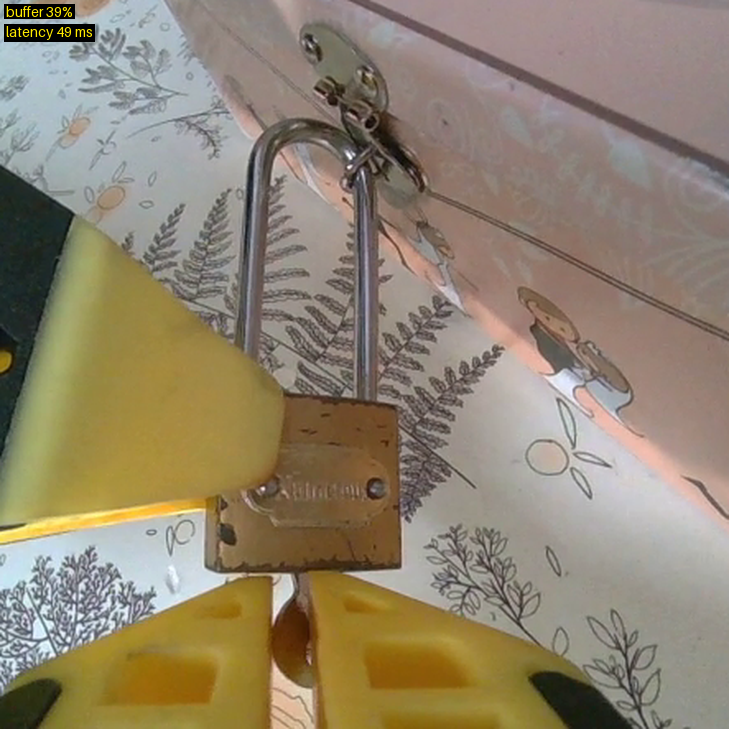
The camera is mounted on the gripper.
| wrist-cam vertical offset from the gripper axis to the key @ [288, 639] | 0.2 centimeters down |
